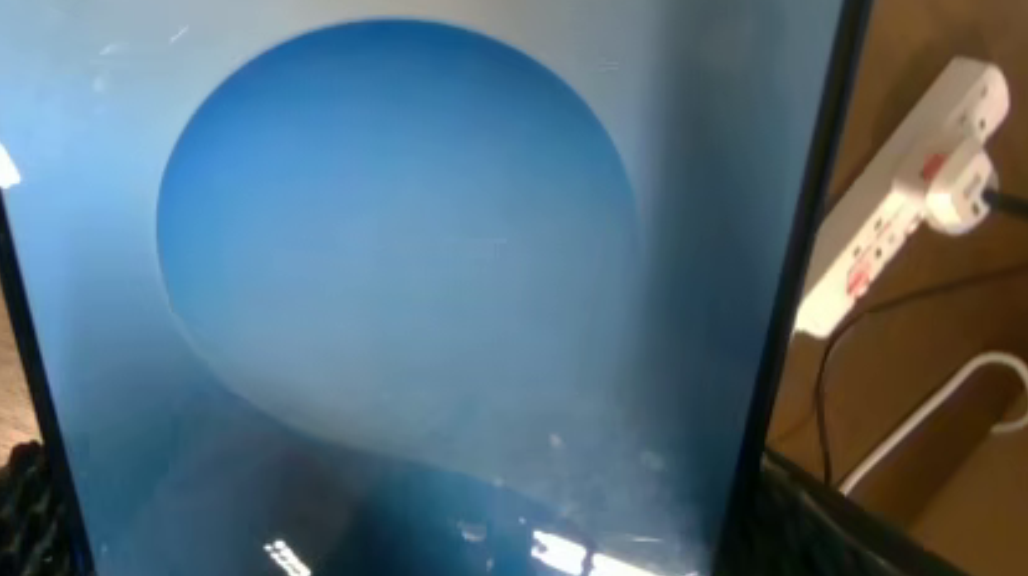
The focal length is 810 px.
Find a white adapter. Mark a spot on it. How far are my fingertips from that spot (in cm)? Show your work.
Where the fingertips would meet: at (399, 491), depth ~ 9.5 cm
White adapter: at (929, 175), depth ~ 50.4 cm
Ahead = object depth - fingertip depth = 50.4 - 9.5 = 40.9 cm
Right of the fingertips ~ 33.1 cm
Down from the fingertips ~ -5.4 cm
Total distance = sqrt(ahead**2 + right**2 + down**2) = sqrt(40.9**2 + 33.1**2 + (-5.4)**2) = 52.9 cm
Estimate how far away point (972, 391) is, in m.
0.762
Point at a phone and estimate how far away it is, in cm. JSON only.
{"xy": [403, 18], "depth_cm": 7.5}
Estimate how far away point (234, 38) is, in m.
0.075
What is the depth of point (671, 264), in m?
0.083
